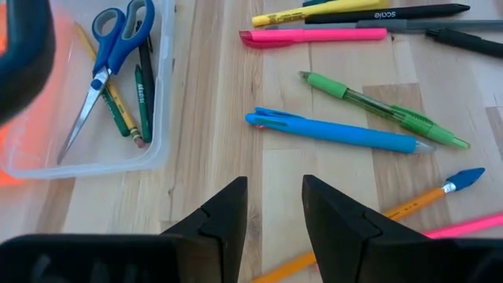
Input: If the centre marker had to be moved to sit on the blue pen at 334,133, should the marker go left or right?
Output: right
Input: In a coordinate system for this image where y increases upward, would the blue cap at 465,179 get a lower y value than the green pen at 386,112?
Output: yes
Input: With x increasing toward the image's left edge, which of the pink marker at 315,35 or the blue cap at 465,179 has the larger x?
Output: the pink marker
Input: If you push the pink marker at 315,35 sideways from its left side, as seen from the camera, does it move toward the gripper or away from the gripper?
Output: away from the gripper
